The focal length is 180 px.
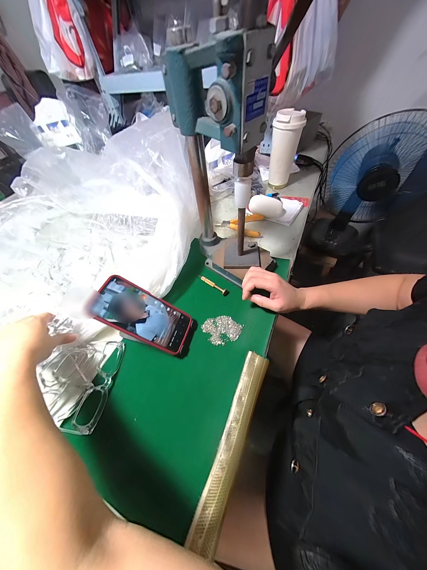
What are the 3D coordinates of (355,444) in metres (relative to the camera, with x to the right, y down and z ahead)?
(0.135, 0.152, 0.174)

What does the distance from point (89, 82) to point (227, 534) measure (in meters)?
1.492

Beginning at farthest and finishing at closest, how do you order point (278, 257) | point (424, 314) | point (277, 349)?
1. point (277, 349)
2. point (278, 257)
3. point (424, 314)

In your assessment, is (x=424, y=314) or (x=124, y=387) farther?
(x=124, y=387)

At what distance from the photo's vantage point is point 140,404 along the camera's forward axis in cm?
31.1

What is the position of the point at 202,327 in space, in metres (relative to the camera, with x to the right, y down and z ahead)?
(-0.022, 0.087, 0.376)

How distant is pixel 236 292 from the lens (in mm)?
416

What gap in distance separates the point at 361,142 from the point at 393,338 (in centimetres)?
71.3

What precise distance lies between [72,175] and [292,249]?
2.283ft

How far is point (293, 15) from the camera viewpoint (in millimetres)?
171

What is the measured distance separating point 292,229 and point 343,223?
1.608 feet

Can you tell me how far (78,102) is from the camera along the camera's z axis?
654 millimetres

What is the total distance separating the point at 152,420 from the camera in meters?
0.296

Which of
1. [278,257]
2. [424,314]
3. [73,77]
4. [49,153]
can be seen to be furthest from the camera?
[73,77]

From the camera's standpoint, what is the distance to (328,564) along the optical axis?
0.397 ft

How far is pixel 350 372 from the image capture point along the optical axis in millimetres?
224

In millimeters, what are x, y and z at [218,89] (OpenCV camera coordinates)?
(6, -211, 197)

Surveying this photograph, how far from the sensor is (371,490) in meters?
0.148

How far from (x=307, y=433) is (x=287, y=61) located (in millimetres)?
800

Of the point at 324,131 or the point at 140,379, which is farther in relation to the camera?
the point at 324,131

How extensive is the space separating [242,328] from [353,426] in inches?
8.20

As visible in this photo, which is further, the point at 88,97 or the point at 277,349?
the point at 88,97

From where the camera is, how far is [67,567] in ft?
0.358
